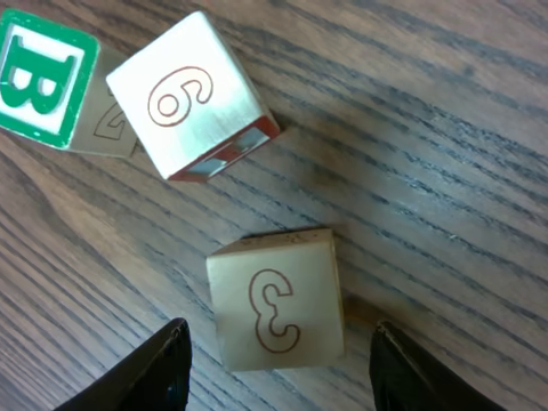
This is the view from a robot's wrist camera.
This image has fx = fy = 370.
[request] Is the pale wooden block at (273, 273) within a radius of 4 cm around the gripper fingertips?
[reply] yes
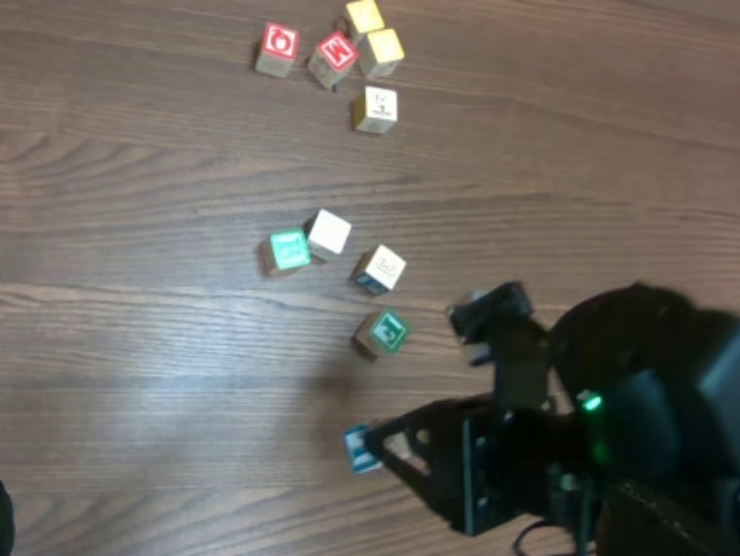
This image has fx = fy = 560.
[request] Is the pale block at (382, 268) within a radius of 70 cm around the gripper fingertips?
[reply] yes
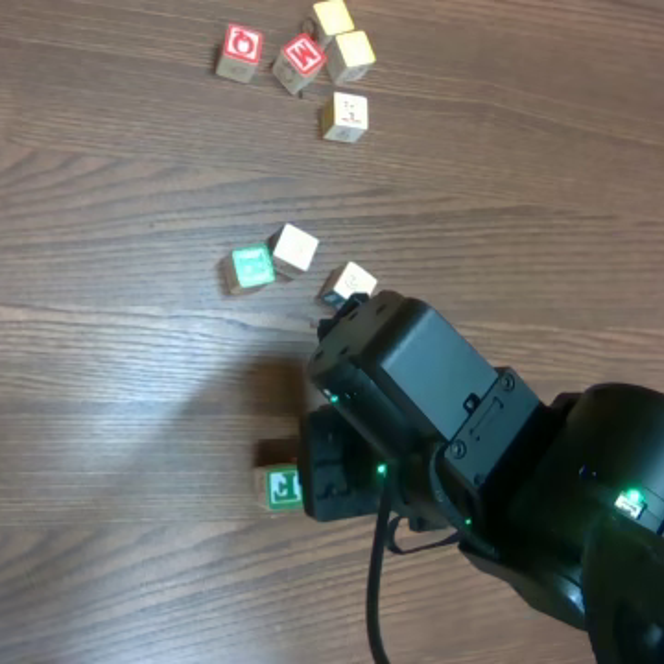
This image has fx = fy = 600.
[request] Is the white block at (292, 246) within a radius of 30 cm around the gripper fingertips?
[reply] no
